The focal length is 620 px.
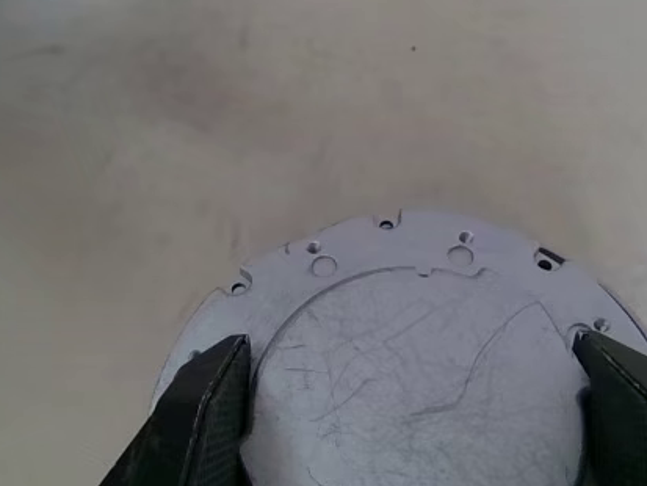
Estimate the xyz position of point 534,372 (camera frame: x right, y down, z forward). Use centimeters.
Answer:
(3.4, 2.1, 9.6)

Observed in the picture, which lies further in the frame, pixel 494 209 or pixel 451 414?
pixel 494 209

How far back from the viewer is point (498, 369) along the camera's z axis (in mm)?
96

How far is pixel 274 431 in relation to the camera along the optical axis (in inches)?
3.68

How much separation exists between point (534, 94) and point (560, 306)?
10.5cm

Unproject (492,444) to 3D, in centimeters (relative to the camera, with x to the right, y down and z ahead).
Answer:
(2.5, 3.0, 9.0)

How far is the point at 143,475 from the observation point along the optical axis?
0.070 meters

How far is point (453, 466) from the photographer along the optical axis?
0.088m

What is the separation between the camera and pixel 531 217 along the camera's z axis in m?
0.161

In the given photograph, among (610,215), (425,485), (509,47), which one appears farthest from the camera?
(509,47)

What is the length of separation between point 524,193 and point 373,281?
77 mm

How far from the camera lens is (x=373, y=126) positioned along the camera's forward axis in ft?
0.623

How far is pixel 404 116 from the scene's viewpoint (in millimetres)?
191

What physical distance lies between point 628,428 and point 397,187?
10.5 centimetres

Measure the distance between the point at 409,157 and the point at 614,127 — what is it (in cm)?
6.0

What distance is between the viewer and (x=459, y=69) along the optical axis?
7.95 inches

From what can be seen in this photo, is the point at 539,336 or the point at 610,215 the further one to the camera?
the point at 610,215

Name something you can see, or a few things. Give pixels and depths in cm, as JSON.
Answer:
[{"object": "silver lid", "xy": [417, 405], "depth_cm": 9.3}]
